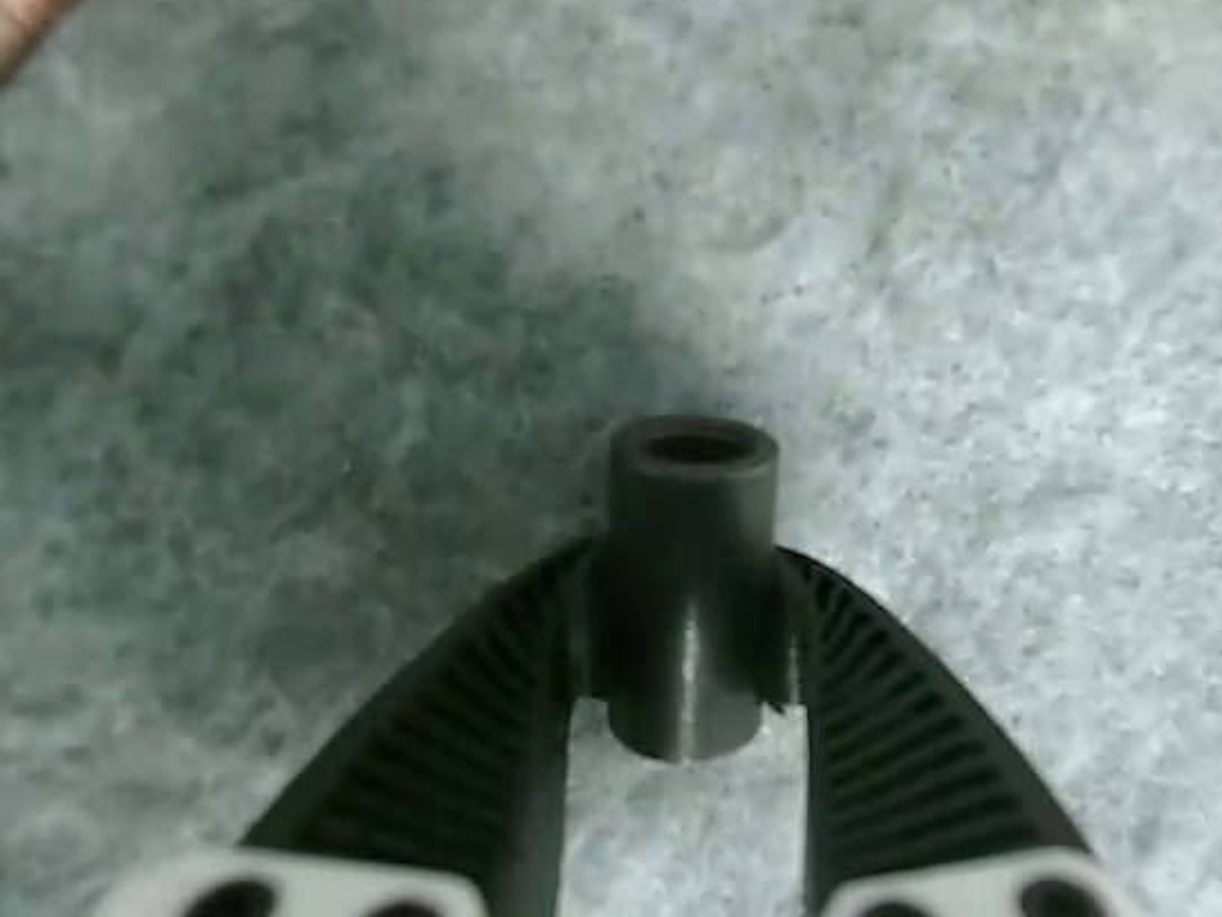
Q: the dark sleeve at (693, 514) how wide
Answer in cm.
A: Maybe 2.2 cm.
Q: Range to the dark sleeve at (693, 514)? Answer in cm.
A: 10.2 cm, roughly.
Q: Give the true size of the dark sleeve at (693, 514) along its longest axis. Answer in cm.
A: Approximately 3.7 cm.
